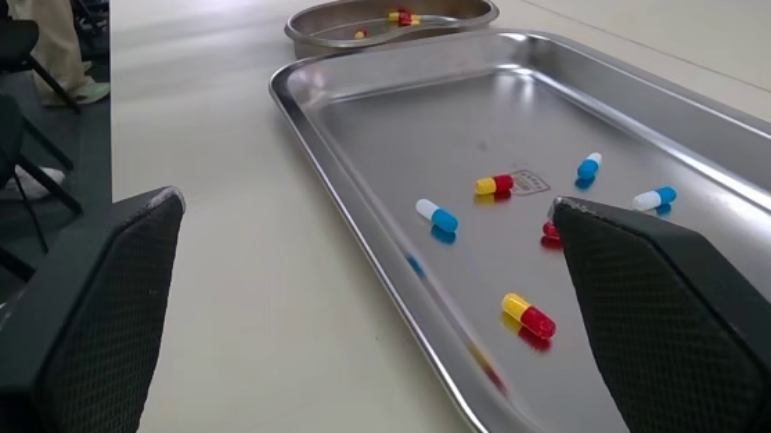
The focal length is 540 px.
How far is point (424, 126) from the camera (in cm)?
32.3
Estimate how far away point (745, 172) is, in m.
0.250
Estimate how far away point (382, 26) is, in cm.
48.0
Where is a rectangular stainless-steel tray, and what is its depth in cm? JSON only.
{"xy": [400, 125], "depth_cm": 32.6}
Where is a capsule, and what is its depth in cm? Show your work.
Location: (532, 318)
Edges: (503, 297), (552, 334)
Span in the image = sqrt((552 - 503)^2 + (334 - 297)^2) = 61 px
Physical span: about 2.0 cm
Distance from the camera = focal length * physical span / span in the image = 540 * 2.0 / 61 = 17.7 cm
